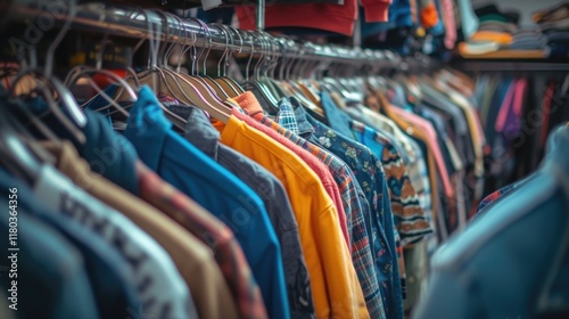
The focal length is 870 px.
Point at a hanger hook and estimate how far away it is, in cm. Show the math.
Position in the image: (183, 43)
Opposite edges: (179, 72), (181, 18)
Size in the image = √((181 − 179)² + (72 − 18)²) = 54 px
Physical size ≈ 9.5 cm
Depth = focal length × physical size / size in the image = 870 × 9.5 / 54 = 153.1 cm
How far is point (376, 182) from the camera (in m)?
1.610
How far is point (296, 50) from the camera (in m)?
1.836
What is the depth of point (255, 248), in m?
1.249
